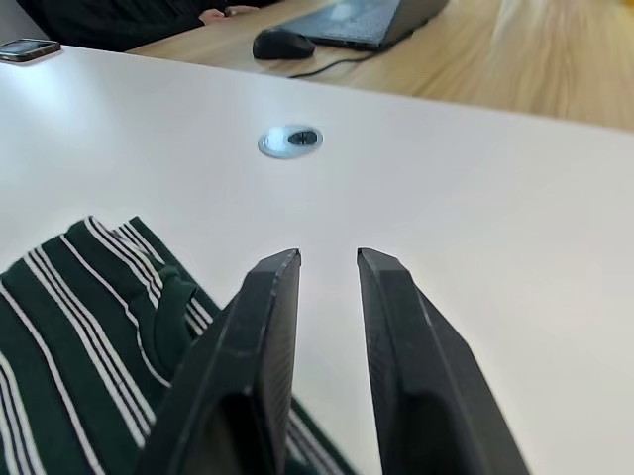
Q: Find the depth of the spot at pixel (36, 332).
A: 15.5 cm
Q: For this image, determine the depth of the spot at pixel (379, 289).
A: 7.2 cm
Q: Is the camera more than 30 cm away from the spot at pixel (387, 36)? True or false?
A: true
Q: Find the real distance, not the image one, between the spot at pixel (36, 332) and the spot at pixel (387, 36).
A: 52.1 cm
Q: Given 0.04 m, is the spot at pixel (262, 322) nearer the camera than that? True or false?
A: false
